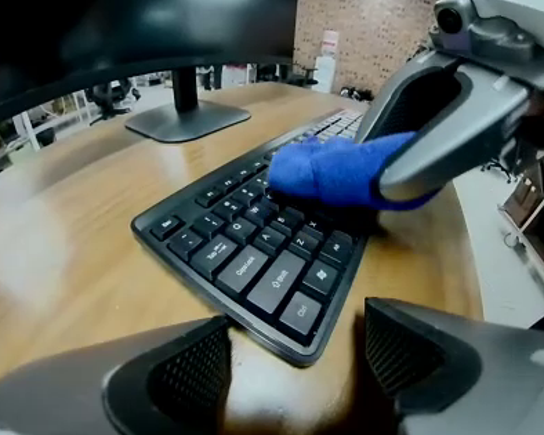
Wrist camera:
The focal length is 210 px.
distance from point 345,25 to the cloth at 333,170 is roughly 417 centimeters
The camera is separated from point 209,265 by 11 centimeters.
The cloth at 333,170 is at a depth of 11 centimeters.
Of point 124,319 and point 151,116, the one sitting further away is point 151,116.
In the real scene, point 120,336 and point 209,265 are separated by 7 centimeters, point to point.
